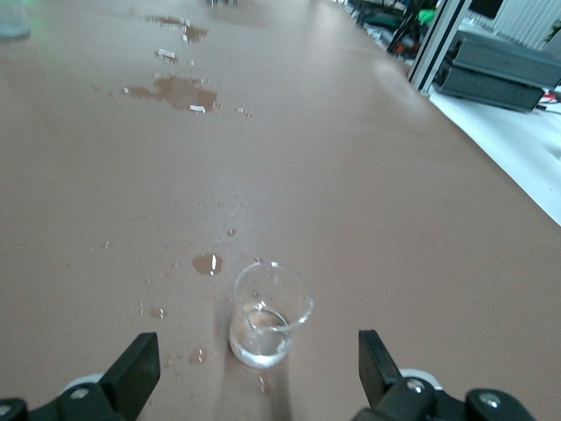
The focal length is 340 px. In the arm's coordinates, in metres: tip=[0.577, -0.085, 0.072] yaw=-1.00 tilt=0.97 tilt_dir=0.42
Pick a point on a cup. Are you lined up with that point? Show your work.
Cup: pixel (273, 302)
Going straight down, the gripper lands at: (238, 396)
Error right in the image ≈ 0.022 m
Error up in the image ≈ 0.074 m
Image right, in the arm's axes = (cos(yaw), sin(yaw)) = (cos(-1.00), sin(-1.00)) = (0.540, -0.841)
Image up, in the arm's axes = (-sin(yaw), cos(yaw)) = (0.841, 0.540)
Move = error right * image right + error up * image up = 0.022 * (0.540, -0.841) + 0.074 * (0.841, 0.540) = (0.074, 0.021) m
Goal = tip + move = (0.577, -0.085) + (0.074, 0.021) = (0.651, -0.064) m
Length of the move = sqrt(0.074^2 + 0.021^2) = 0.077 m
Lined up (within 0.02 m)? 0.077 >= 0.02, so no
